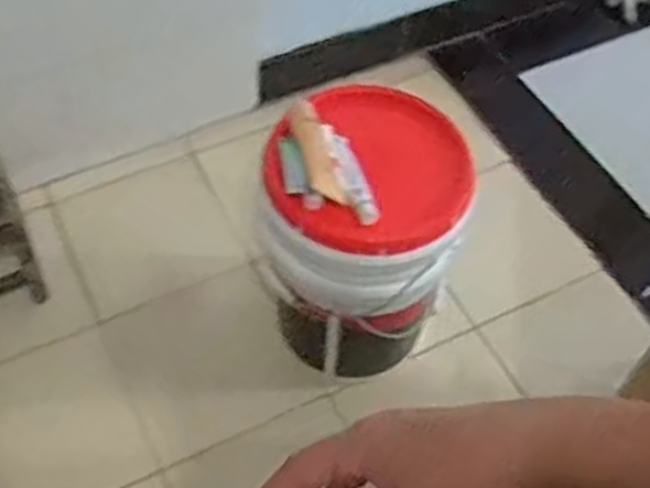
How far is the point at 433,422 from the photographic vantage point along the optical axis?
0.403m

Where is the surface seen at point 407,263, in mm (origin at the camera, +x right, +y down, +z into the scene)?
(107, 26, 1141)

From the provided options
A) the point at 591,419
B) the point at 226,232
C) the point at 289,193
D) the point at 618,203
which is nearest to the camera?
the point at 591,419

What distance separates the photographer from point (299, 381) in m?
1.493

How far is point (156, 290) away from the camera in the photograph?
1607 mm

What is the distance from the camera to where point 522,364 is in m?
1.567

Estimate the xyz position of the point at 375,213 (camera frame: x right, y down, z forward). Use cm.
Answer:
(6.5, -4.1, 113.3)

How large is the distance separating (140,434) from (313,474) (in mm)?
1138

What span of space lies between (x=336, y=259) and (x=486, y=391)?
1.904 ft

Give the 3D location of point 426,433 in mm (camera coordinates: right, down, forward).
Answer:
(47, 87, 402)

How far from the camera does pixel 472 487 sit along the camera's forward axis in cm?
40.1

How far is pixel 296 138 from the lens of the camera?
1161 millimetres

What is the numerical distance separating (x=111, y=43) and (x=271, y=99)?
339mm

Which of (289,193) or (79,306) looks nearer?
(289,193)

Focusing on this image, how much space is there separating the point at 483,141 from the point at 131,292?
2.774 feet

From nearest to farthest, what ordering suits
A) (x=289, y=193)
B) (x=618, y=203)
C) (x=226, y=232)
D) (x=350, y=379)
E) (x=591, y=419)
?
(x=591, y=419) → (x=289, y=193) → (x=350, y=379) → (x=226, y=232) → (x=618, y=203)

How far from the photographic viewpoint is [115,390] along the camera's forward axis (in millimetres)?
1496

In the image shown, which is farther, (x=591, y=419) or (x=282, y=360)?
(x=282, y=360)

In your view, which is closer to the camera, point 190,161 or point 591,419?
point 591,419

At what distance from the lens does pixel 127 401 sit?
4.909 feet

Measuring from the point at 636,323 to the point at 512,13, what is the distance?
0.916 metres

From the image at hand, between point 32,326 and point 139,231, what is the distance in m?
0.259

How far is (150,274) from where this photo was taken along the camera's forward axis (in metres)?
1.603
